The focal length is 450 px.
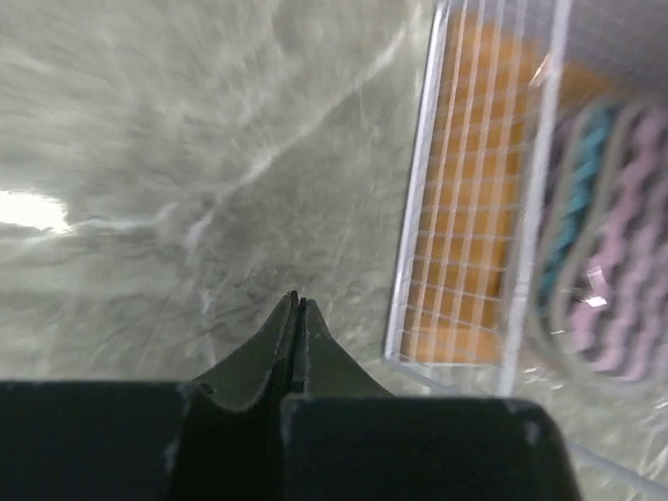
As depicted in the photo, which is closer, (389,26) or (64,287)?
(64,287)

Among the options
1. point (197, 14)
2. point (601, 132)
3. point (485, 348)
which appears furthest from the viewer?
point (485, 348)

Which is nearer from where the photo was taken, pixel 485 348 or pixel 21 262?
pixel 21 262

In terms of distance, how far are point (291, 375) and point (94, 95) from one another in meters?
0.157

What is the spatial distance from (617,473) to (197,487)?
16.77 inches

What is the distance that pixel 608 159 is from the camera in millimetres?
234

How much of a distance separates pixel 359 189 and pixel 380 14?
9.1cm

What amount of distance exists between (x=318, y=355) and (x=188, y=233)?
4.97 inches

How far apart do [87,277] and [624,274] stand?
252 millimetres

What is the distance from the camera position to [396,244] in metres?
0.250

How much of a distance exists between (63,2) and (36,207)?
81 millimetres

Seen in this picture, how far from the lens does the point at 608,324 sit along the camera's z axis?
22.7 cm

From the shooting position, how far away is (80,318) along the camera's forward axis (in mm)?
183

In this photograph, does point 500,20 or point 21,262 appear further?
point 500,20

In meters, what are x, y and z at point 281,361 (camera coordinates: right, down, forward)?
(-0.011, 0.022, 0.091)

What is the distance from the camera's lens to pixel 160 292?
0.197 meters

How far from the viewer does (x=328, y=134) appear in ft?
0.746

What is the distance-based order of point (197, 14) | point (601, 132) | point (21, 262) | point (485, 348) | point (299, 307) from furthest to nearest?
point (485, 348) → point (601, 132) → point (197, 14) → point (21, 262) → point (299, 307)

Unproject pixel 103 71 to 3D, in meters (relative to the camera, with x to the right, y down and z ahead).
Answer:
(-0.094, -0.073, 0.181)

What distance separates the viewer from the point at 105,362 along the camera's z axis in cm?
18.9

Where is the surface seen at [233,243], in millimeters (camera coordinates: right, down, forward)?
(-47, -3, 210)

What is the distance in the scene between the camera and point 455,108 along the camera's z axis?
0.248 m

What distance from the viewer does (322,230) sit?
0.230 metres
